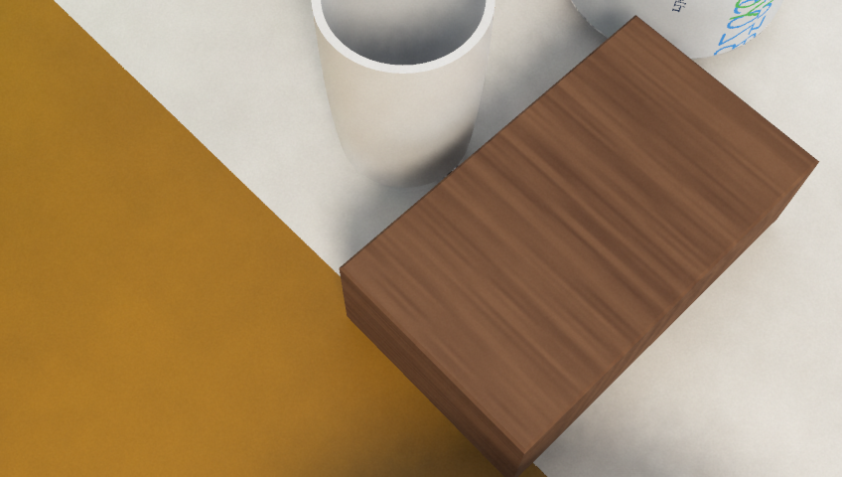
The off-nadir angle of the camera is 24°.
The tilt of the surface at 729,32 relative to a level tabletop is 90°.
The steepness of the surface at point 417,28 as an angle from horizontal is 87°.
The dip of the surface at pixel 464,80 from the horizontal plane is 89°.
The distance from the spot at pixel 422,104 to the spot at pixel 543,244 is 47 millimetres.
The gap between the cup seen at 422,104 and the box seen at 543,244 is 11 millimetres.
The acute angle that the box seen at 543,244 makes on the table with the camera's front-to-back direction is 45°.
